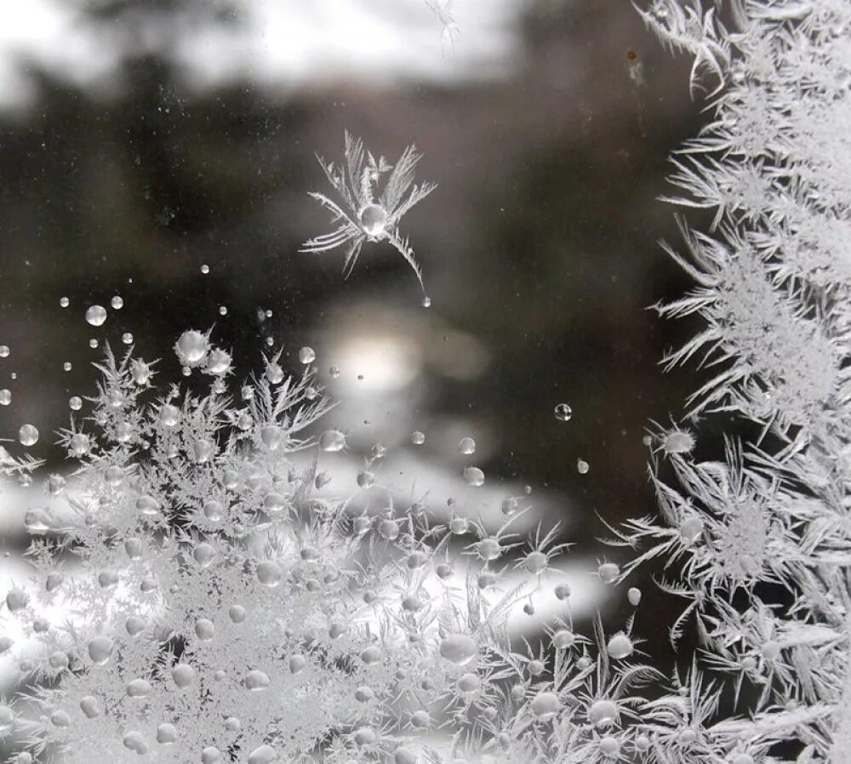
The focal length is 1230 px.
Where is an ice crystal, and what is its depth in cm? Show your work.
Pixel: (367, 205)
Edge pixels: (346, 276), (384, 157)
Size in the image = sqrt((384 - 346)^2 + (276 - 157)^2) = 125 px
Actual size ≈ 1.5 cm
Depth = focal length * actual size / size in the image = 1230 * 1.5 / 125 = 14.8 cm
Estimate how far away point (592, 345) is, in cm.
14.6
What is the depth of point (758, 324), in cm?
14.1
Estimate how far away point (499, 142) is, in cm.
14.7
